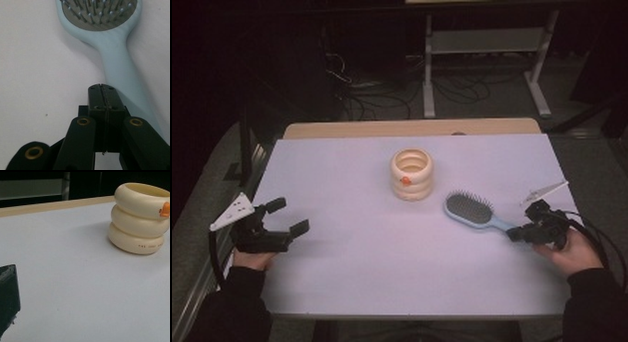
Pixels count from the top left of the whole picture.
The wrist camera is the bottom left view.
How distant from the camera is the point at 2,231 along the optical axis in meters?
0.353

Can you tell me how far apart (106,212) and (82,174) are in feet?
5.930

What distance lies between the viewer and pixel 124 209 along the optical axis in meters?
0.310

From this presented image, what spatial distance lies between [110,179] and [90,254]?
148.7cm

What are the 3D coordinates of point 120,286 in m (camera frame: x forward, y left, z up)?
(0.268, -0.048, -0.039)

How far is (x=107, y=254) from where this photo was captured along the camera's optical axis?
0.332m

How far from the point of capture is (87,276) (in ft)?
0.911

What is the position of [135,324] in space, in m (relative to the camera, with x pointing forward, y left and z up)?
(0.218, -0.056, -0.074)

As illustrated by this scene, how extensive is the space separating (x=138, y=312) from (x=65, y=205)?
346 mm

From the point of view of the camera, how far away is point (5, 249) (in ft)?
1.010

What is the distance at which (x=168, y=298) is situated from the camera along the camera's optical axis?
259 mm

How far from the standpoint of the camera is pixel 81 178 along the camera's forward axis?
215.6 centimetres

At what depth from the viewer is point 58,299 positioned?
0.773 feet

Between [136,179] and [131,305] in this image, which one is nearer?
[131,305]

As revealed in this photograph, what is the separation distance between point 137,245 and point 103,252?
57 mm

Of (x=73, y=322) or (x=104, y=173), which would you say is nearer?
(x=73, y=322)
